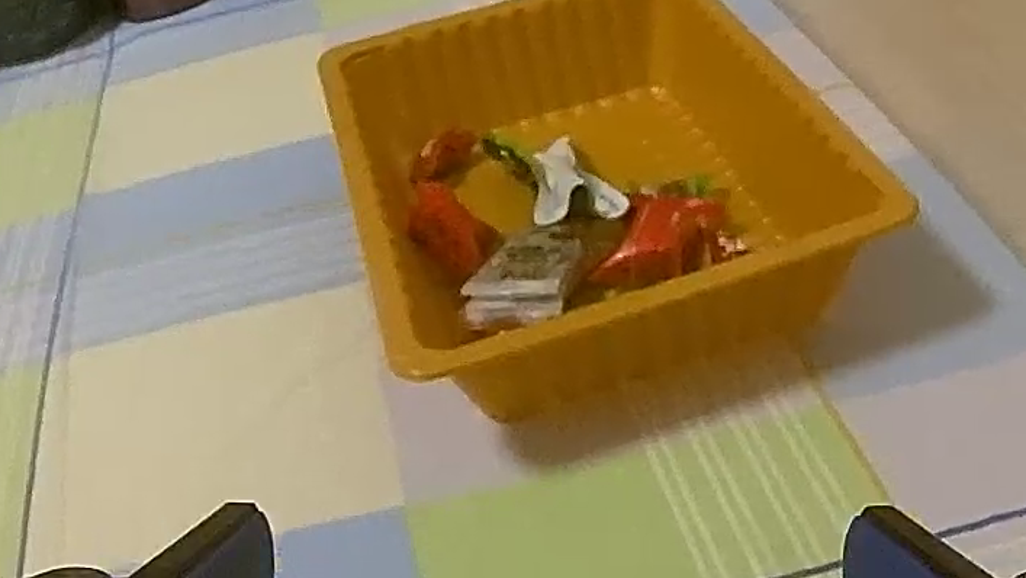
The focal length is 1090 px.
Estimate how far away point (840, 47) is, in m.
0.62
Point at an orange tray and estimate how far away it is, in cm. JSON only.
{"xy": [637, 66], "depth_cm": 62.1}
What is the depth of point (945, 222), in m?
0.50
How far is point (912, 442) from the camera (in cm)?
40.6
